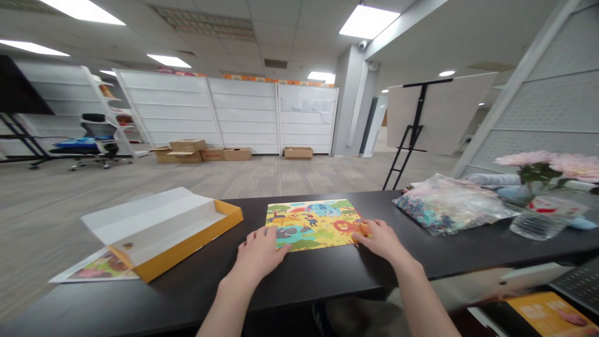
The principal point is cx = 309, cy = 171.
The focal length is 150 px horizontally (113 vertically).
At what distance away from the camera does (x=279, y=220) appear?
0.45 metres

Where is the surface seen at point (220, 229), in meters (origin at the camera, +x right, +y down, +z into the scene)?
(-0.232, 0.201, 0.380)

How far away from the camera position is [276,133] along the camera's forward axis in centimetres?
294.1

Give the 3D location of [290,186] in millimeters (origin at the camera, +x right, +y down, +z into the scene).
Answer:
(-233, 254, 1813)

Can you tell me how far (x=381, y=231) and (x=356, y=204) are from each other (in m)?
1.01

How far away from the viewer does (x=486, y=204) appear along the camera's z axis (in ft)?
1.45

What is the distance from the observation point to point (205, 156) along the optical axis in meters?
2.76

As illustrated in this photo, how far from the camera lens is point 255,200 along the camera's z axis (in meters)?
1.56

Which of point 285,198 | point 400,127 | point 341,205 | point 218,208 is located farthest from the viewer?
point 285,198

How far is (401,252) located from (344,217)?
201 mm

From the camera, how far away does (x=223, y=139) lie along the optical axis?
114.92 inches

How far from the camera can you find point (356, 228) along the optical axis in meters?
0.43

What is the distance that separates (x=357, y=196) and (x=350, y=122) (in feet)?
7.35

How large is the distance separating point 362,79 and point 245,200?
3088 millimetres

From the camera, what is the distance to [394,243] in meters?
0.30

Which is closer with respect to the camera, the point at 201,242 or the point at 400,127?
the point at 201,242

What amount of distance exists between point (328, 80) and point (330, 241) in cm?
449.2

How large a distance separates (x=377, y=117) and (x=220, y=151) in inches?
129.67

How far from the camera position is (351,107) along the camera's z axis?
273.5 cm

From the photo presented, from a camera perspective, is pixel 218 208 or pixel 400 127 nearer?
pixel 218 208

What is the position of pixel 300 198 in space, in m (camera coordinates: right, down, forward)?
(-0.089, 0.418, 1.644)

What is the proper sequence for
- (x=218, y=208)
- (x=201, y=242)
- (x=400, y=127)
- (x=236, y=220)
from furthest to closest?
(x=400, y=127)
(x=218, y=208)
(x=236, y=220)
(x=201, y=242)
